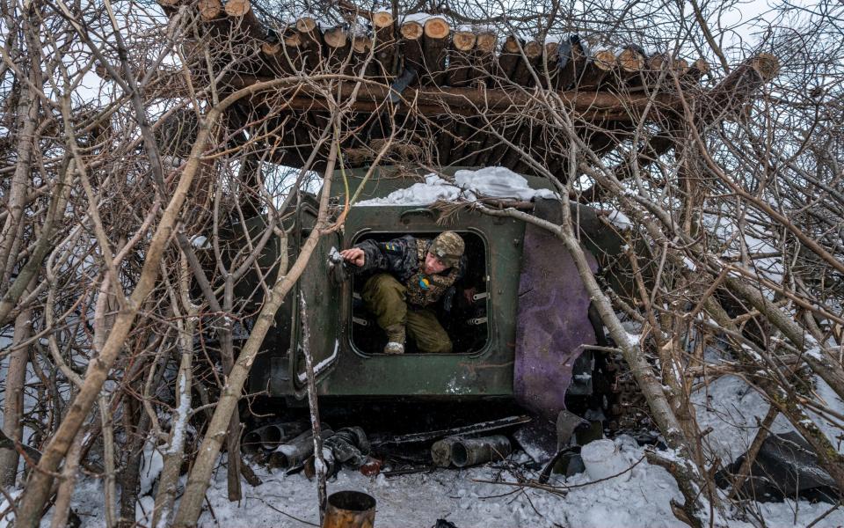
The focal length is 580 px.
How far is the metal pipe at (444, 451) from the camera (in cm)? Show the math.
Endpoints: (446, 437), (446, 467)
Actual size ≈ 22.6 cm
Size in the image = 467 − 437 = 30 px
Distance = focal length × actual size / size in the image = 580 × 22.6 / 30 = 436.9 cm
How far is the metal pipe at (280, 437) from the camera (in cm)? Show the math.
Endpoints: (259, 440), (304, 430)
Actual size ≈ 36.8 cm
Size in the image = √((304 − 259)² + (440 − 430)²) = 46 px
Distance = focal length × actual size / size in the image = 580 × 36.8 / 46 = 464.0 cm
